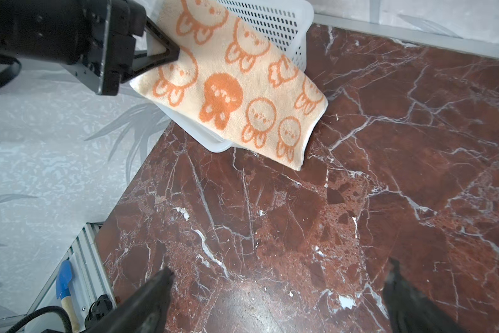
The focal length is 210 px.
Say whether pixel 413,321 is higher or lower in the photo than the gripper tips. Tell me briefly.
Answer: Pixel 413,321 is lower in the photo.
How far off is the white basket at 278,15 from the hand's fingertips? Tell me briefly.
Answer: About 0.408 m straight-line.
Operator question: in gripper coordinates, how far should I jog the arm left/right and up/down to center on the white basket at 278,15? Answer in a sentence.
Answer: It's 0.014 m right and 0.131 m up in the gripper's frame.
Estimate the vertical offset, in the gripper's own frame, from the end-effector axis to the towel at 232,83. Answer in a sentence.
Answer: The TCP, moving up or down in the tool frame to center on the towel at 232,83, needs to go 0.046 m up.
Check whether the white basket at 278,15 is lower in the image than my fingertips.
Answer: No.
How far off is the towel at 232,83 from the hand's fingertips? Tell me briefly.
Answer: About 0.231 m straight-line.
